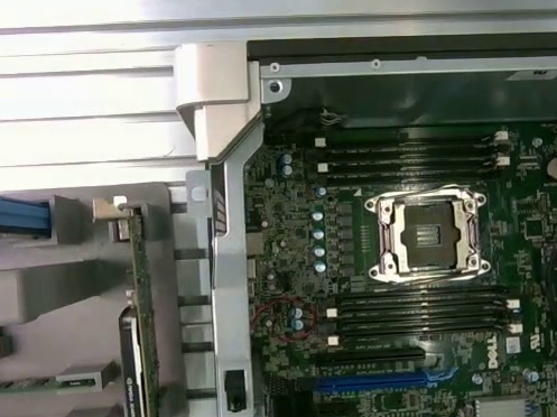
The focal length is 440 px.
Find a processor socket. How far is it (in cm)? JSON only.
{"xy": [428, 226], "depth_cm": 36.1}
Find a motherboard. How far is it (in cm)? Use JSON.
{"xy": [398, 243], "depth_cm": 35.6}
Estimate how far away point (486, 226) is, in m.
0.365
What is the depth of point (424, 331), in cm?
36.1
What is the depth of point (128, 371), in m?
0.295
